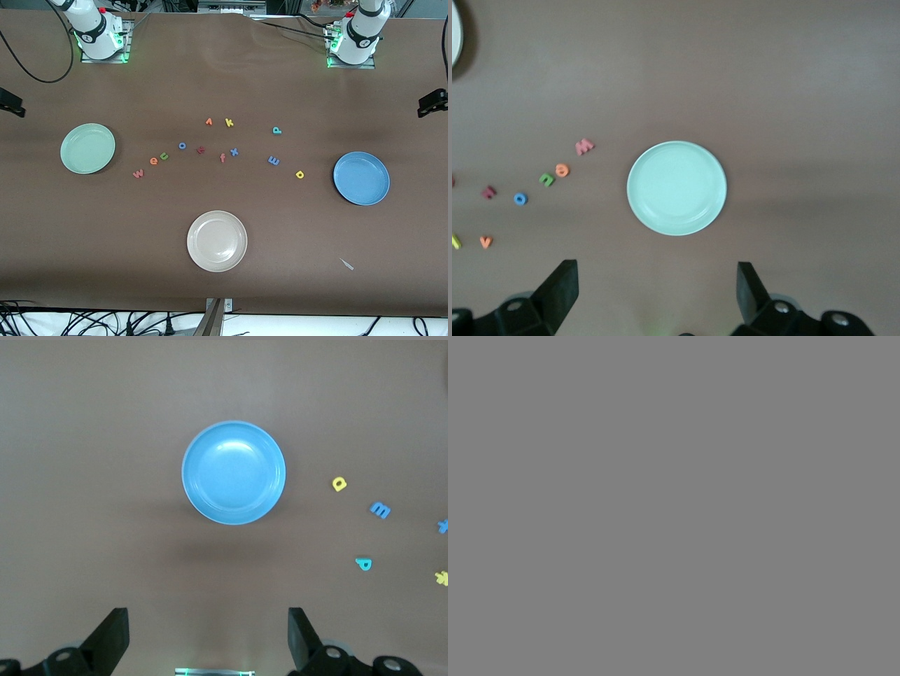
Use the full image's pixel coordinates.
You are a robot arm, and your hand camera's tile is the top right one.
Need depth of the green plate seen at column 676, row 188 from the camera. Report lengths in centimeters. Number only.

56.2

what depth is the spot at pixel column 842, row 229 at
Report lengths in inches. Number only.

22.5

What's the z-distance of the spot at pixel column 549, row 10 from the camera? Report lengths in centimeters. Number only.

49.7

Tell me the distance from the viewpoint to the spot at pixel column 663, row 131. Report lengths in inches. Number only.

21.2

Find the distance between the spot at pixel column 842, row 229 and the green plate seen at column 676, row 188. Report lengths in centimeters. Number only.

36.5

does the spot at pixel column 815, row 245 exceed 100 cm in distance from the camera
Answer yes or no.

No

